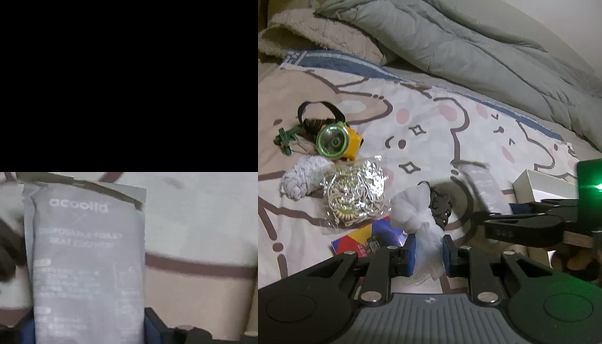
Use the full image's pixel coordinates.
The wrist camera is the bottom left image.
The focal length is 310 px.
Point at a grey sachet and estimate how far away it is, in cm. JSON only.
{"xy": [87, 274], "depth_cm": 12.8}
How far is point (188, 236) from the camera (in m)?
0.212
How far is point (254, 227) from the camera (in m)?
0.217
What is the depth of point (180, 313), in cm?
18.3
